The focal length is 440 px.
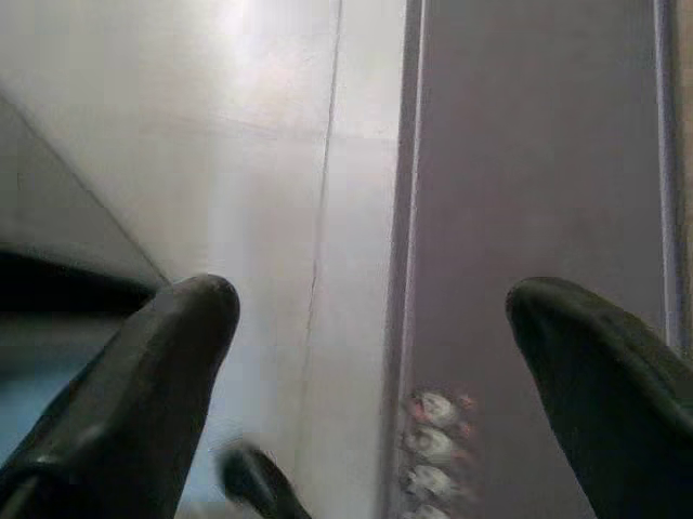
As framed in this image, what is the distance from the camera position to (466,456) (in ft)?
1.996

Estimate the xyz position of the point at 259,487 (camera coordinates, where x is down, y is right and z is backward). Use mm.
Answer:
(312, -117, -581)

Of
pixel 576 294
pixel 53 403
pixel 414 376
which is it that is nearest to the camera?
pixel 53 403

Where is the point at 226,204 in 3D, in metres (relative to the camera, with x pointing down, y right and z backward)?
(-0.073, -0.181, -0.660)

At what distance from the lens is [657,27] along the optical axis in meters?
0.687

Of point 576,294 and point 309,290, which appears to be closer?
point 576,294

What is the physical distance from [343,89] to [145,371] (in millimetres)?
697

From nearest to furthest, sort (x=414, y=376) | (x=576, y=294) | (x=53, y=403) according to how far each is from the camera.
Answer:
(x=53, y=403), (x=576, y=294), (x=414, y=376)

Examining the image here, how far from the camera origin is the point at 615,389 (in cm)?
6.8

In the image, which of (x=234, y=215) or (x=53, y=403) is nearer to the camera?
(x=53, y=403)

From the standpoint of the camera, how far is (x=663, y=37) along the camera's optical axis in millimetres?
685

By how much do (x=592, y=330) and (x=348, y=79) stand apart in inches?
27.41

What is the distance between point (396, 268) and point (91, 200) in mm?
469

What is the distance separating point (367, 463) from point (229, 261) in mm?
353

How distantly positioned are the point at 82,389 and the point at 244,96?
2.251ft

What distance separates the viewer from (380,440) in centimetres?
62.3

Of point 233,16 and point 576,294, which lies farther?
point 233,16

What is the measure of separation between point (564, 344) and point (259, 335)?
1.926ft

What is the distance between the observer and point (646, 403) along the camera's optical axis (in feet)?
0.203

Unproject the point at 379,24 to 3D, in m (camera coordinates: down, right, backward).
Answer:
(-0.380, 0.054, -0.724)

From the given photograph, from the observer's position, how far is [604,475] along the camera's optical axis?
2.82 inches

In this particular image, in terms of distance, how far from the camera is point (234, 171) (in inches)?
26.29

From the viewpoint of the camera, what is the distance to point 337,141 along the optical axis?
0.685 metres
